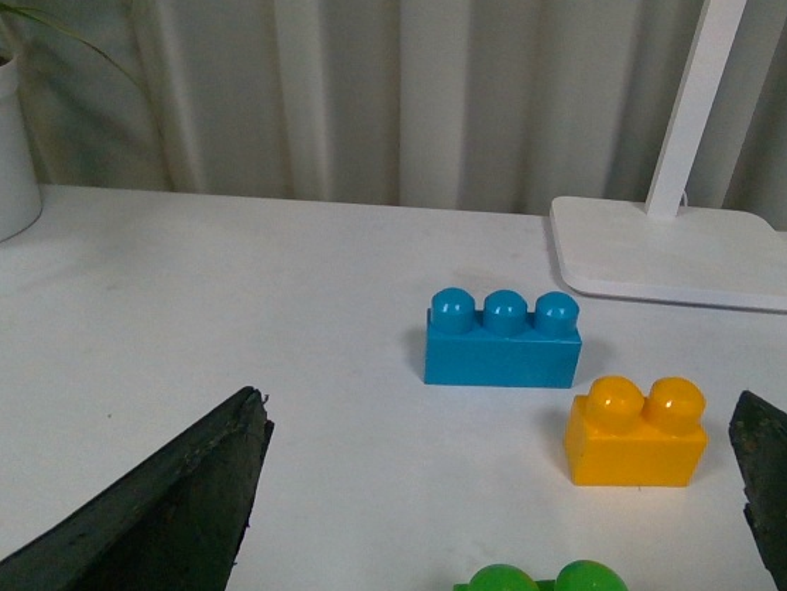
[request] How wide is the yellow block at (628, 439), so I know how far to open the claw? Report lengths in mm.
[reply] 70 millimetres
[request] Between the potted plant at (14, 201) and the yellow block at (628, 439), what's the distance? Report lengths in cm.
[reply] 52.9 centimetres
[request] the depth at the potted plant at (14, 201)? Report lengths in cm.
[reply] 48.5 centimetres
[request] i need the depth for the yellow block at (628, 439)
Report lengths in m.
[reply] 0.283 metres
